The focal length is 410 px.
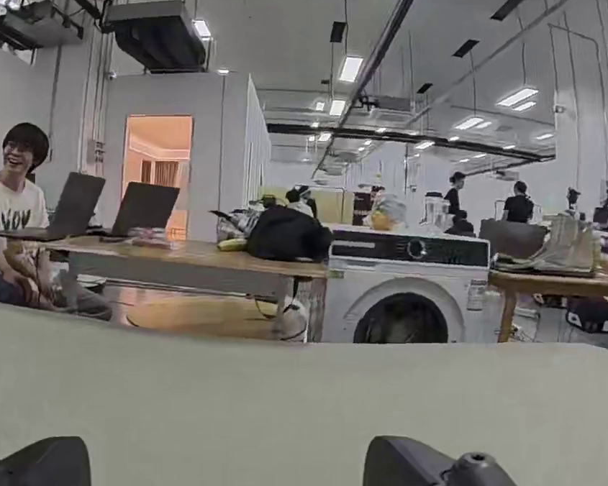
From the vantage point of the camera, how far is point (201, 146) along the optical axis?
605.1cm

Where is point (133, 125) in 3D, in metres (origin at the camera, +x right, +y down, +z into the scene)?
(-2.695, -1.946, 6.057)

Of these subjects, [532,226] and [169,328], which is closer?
[169,328]

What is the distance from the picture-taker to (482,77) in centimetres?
792.9

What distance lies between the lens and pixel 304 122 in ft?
26.885

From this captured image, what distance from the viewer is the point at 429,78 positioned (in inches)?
329.02

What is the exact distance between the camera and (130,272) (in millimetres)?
1175

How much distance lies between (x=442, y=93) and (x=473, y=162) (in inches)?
64.28

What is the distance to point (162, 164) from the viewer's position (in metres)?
6.417

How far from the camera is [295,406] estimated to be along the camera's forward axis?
0.627m

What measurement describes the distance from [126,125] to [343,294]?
5727mm

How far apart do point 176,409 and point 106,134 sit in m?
6.322

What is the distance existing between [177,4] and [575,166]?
6163 millimetres

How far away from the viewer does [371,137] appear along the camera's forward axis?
8396 millimetres

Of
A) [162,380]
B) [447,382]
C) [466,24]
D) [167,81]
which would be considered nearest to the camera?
[162,380]

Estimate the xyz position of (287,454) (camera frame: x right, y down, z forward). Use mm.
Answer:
(-12, 268, 477)

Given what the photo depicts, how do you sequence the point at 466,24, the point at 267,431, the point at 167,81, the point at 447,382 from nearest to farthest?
the point at 267,431
the point at 447,382
the point at 167,81
the point at 466,24

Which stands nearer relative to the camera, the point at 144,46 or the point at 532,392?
the point at 532,392

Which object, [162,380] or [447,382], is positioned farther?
[447,382]

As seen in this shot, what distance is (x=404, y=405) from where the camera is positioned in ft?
2.186

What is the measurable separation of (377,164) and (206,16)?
4491mm

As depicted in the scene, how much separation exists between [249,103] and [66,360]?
6.280 m

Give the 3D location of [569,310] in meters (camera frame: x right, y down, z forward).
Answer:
(2.889, 0.673, 3.859)
